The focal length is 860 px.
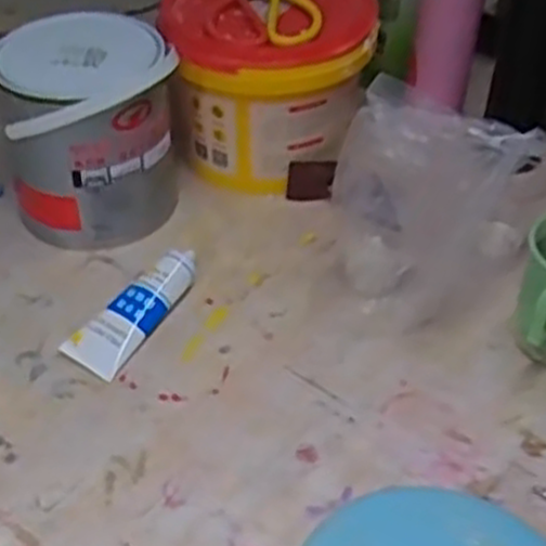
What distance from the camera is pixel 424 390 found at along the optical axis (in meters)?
0.698

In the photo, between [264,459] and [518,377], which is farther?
[518,377]

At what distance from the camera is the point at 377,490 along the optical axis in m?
0.614

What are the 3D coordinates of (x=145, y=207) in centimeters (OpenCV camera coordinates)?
(-12.3, -6.3, 82.5)

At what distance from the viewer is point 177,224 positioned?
2.815 feet

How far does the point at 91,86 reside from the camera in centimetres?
73.3

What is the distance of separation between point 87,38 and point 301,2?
0.212 metres

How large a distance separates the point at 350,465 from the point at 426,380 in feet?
0.363

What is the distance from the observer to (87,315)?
0.736 metres

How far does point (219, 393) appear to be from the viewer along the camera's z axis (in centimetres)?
69.0

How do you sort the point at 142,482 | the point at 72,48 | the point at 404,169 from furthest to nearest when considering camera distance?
the point at 72,48 > the point at 404,169 > the point at 142,482

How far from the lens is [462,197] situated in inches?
27.44

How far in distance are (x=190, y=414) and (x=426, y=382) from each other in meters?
0.193

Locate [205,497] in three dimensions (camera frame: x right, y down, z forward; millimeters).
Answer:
(-49, 162, 612)

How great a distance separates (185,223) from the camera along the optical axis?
0.861 m

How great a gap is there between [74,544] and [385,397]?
0.879ft

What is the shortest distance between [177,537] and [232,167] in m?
0.414

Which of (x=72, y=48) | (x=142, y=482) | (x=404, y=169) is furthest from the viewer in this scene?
(x=72, y=48)

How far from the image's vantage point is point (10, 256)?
816 millimetres

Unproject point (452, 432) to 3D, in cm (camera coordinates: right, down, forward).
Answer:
(13.7, 12.3, 66.7)

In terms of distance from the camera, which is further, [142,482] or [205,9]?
[205,9]

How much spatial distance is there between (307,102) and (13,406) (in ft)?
1.297
